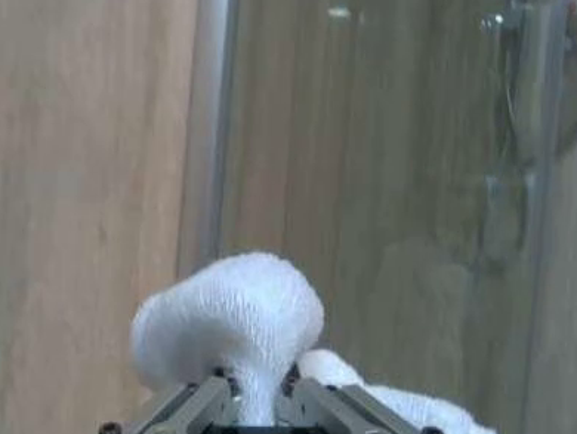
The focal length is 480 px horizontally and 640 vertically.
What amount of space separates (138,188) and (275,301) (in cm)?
34.9

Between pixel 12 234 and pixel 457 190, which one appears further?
pixel 457 190

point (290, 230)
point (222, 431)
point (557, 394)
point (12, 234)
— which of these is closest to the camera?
point (222, 431)

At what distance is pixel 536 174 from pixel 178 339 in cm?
41.6

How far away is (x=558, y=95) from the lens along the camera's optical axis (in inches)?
19.14

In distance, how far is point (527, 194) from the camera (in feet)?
1.61

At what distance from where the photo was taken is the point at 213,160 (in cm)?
56.8

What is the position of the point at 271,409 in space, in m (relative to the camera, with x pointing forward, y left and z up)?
(0.169, 0.006, -0.050)

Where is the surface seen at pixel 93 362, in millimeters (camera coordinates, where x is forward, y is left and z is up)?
(452, 189, -106)

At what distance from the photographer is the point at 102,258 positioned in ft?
1.48

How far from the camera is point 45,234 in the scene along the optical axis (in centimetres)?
38.4

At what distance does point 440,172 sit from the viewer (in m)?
0.52

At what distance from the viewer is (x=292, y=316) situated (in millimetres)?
180

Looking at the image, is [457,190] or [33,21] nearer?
[33,21]

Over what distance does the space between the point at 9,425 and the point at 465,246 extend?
17.24 inches

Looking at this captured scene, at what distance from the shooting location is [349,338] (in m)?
0.54

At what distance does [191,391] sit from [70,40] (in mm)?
319

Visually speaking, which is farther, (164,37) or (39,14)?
(164,37)

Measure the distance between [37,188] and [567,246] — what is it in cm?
47.5

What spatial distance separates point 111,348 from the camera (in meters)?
0.47

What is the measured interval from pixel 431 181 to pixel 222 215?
0.23 m

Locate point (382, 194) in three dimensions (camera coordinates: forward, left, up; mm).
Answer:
(535, -99, 18)

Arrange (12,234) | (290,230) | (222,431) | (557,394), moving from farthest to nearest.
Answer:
(290,230), (557,394), (12,234), (222,431)
